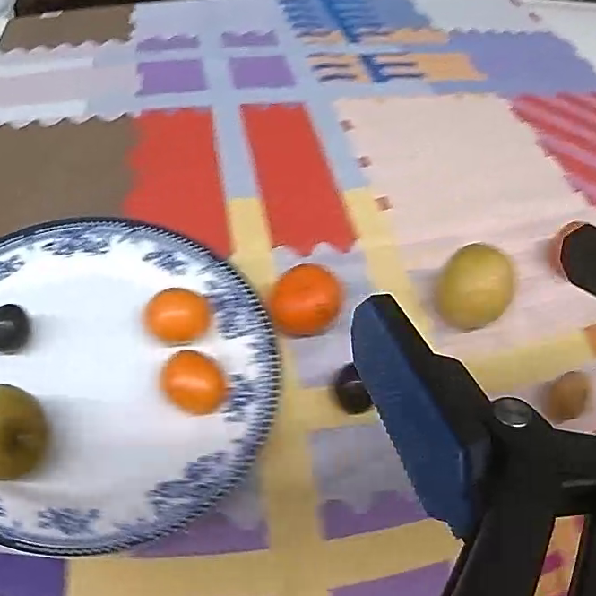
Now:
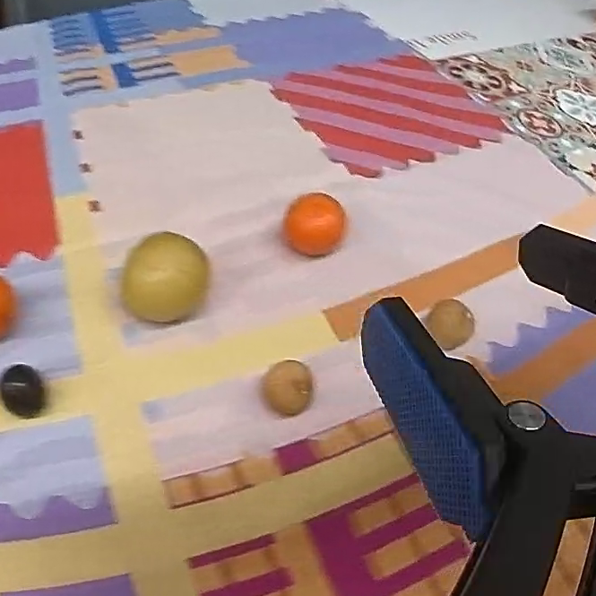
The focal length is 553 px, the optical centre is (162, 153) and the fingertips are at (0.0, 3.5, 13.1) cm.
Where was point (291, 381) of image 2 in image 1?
[576, 390]
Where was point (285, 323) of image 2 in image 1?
[559, 338]
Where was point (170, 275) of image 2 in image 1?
[490, 286]
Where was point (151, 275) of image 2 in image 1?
[472, 284]
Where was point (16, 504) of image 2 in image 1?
[350, 499]
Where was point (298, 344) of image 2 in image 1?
[573, 357]
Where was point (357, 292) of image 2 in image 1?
out of view
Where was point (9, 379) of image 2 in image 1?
[347, 376]
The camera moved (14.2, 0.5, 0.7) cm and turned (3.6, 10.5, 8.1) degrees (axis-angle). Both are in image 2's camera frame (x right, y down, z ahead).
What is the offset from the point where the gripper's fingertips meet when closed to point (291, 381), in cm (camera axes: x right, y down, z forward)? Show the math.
Match in image 1: (576, 390)
Lens distortion: too large to triangulate
Depth by eye ≈ 23.9 cm
Right of the camera ≈ 6.1 cm
Down from the camera ≈ 10.7 cm
From the fingertips = (right, down, depth) − fingertips = (6.1, 10.7, 23.9) − (0.0, 3.5, 13.1) = (6.1, 7.2, 10.8) cm
Would closing now pinch that exact spot? no
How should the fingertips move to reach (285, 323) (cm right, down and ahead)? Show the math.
Match in image 1: (559, 338)
Lens distortion: too large to triangulate
Depth by eye ≈ 29.4 cm
Right of the camera ≈ 6.9 cm
Down from the camera ≈ 9.5 cm
From the fingertips = (right, down, depth) − fingertips = (6.9, 9.5, 29.4) − (0.0, 3.5, 13.1) = (6.9, 6.0, 16.3) cm
Would closing now pinch that exact spot? no
